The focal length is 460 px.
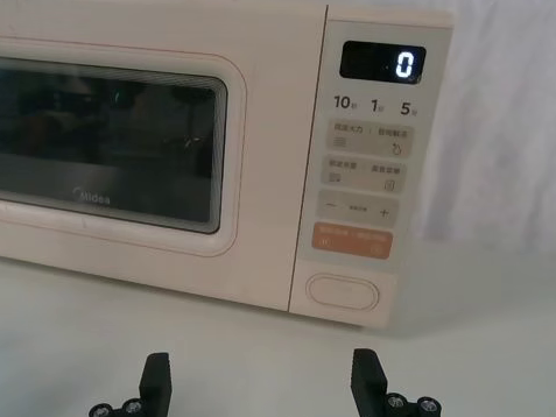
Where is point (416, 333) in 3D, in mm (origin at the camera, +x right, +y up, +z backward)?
(118, -108, -403)

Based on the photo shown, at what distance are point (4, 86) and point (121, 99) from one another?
101 mm

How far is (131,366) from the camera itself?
32.2 centimetres

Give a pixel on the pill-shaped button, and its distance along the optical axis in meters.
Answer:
(344, 290), 0.368 meters

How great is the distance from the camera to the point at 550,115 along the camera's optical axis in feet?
1.947

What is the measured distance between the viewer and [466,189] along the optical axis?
0.640 metres

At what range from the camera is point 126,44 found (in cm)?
32.1

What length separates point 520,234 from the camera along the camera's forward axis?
0.647 metres

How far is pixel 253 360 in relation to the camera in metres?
0.345

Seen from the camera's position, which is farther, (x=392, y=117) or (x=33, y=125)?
(x=33, y=125)

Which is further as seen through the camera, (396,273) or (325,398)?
(396,273)

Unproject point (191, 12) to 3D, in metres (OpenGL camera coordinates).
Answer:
(-0.059, 0.133, -0.308)

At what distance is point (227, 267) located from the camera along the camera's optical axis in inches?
14.88

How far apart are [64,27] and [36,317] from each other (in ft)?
0.746

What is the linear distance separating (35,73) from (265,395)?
0.295 meters

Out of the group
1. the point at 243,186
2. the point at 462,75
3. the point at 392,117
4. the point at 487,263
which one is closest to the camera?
the point at 392,117

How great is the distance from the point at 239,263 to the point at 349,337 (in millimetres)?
110

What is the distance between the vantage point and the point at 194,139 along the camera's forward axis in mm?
347
